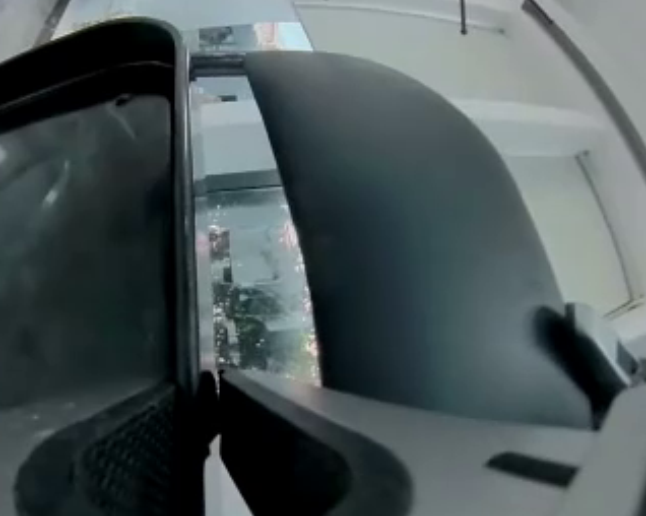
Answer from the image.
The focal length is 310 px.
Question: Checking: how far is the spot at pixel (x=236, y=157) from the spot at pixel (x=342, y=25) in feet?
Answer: 3.1 feet

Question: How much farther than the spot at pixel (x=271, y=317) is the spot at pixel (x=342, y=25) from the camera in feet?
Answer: 0.9 feet

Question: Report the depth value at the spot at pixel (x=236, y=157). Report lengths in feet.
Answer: 3.0 feet

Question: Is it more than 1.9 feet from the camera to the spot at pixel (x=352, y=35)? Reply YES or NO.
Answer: YES

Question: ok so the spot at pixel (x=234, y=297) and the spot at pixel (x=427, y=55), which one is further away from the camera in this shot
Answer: the spot at pixel (x=427, y=55)

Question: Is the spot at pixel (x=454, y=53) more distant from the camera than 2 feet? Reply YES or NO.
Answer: YES

